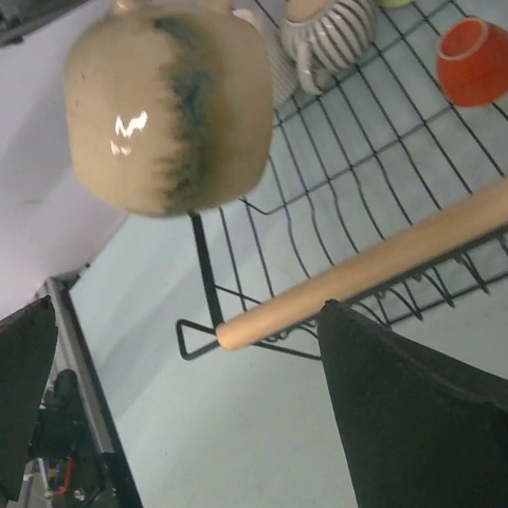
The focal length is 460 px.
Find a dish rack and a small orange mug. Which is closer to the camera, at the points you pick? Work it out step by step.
Dish rack: pixel (384, 153), depth ≈ 47.4 cm
Small orange mug: pixel (482, 55), depth ≈ 36.4 cm
Compare the depths: 36.4 < 47.4
Answer: small orange mug
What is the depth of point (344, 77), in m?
0.54
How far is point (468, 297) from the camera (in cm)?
37.6
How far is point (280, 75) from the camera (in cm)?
54.2
